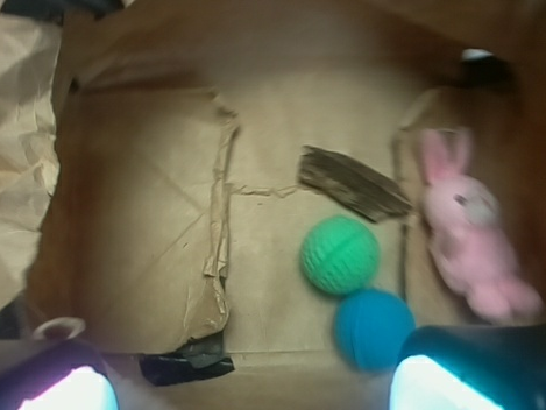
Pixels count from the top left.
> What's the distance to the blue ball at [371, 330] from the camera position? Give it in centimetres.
It's roughly 18.6cm from the lens.
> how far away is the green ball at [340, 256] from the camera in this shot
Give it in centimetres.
Approximately 18.8cm.
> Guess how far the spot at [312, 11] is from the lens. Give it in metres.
Looks like 0.218m.
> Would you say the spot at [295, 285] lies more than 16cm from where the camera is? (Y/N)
Y
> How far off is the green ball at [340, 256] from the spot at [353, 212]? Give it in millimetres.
Just about 48mm.
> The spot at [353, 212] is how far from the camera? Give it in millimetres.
229mm or so.
